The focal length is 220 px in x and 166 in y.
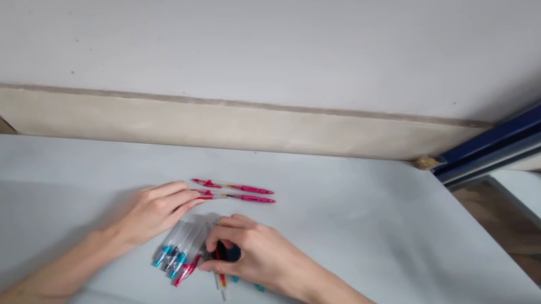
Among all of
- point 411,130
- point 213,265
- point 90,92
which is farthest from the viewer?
point 411,130

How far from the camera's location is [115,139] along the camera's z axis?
388 mm

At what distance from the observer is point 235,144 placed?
0.467 metres

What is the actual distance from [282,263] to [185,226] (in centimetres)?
14.7

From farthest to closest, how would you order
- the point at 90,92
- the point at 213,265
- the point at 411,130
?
the point at 411,130
the point at 90,92
the point at 213,265

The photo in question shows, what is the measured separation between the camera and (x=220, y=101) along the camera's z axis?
38.7 centimetres

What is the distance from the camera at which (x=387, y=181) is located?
1.697ft

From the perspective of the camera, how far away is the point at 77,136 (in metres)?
0.363

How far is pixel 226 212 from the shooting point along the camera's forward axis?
34.1 cm

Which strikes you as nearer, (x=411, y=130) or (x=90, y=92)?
(x=90, y=92)

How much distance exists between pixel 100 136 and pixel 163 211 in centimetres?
31.0

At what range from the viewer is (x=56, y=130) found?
0.345 metres

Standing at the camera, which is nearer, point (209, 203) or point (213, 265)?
point (213, 265)

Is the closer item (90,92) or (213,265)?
(213,265)

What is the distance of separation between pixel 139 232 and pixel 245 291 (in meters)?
0.165

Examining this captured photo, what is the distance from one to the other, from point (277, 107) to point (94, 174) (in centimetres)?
36.5

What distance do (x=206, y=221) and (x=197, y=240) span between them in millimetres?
38

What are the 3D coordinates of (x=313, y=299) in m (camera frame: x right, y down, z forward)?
(0.039, 0.188, 0.219)

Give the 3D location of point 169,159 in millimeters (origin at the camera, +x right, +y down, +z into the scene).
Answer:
(-197, 18, 392)

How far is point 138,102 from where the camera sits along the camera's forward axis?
13.48 inches

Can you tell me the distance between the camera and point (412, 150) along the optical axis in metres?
0.555

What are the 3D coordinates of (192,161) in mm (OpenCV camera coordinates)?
(-153, 23, 408)

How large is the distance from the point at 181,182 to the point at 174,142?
0.197 m
